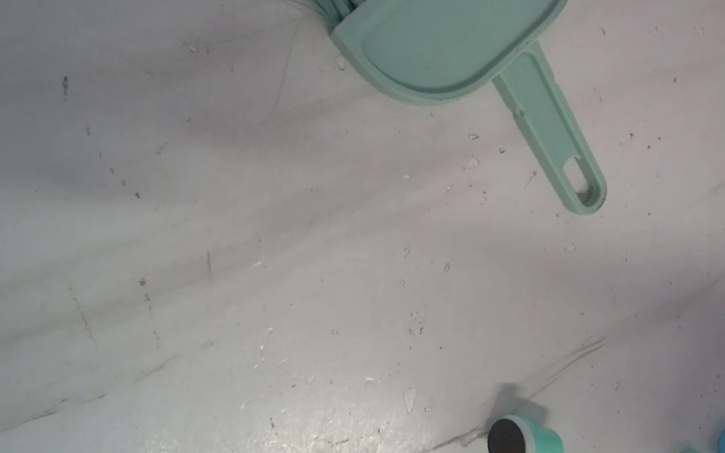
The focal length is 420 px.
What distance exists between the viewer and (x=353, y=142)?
175 millimetres

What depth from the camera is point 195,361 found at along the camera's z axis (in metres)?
0.168

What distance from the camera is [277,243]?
0.172m

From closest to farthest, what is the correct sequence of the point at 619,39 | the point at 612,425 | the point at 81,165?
the point at 81,165
the point at 619,39
the point at 612,425

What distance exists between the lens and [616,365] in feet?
0.725

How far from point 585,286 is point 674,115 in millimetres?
95

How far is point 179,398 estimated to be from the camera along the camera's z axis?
0.552 feet

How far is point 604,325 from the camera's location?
0.216 m

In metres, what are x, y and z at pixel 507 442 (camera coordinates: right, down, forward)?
(0.070, 0.099, 0.191)

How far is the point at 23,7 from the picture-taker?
5.77 inches

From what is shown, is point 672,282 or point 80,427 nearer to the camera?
point 80,427

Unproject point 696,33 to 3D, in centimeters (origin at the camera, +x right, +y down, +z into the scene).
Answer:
(17.0, -9.1, 21.2)

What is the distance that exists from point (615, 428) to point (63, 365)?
0.274 meters

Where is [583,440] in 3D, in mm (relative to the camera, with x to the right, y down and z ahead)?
(125, 114, 221)

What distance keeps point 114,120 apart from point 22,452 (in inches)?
4.78

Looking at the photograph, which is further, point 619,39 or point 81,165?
point 619,39

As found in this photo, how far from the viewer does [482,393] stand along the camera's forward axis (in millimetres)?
202

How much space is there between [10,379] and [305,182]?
0.127 m

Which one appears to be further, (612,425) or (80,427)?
(612,425)

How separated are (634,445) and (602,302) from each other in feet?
0.301

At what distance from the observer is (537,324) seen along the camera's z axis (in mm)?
206

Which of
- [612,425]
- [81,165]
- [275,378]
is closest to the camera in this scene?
[81,165]

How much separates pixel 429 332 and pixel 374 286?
35 millimetres
